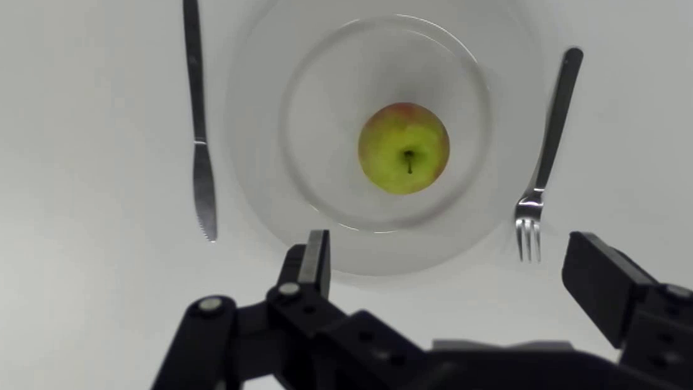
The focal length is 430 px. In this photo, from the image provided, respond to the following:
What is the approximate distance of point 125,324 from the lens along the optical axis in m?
0.414

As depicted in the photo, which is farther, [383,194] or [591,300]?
[383,194]

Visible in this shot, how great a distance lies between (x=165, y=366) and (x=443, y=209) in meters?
0.323

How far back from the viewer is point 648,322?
93mm

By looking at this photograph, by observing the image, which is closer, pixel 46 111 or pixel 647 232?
pixel 46 111

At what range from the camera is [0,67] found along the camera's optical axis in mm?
341

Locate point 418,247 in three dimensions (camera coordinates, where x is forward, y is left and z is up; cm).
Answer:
(39.5, -6.6, -4.9)

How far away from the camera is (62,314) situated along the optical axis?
16.08 inches

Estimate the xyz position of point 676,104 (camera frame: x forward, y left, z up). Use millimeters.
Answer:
(371, -291, 80)

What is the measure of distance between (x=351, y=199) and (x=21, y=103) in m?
0.274

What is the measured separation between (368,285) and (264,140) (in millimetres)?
167

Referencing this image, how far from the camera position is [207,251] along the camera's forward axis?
39.5 cm

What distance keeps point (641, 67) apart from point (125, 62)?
426mm

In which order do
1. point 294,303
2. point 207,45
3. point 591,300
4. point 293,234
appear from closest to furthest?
point 294,303 < point 591,300 < point 207,45 < point 293,234

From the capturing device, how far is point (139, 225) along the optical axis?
15.14 inches

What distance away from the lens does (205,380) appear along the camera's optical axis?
83 millimetres

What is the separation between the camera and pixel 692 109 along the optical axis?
0.374 metres
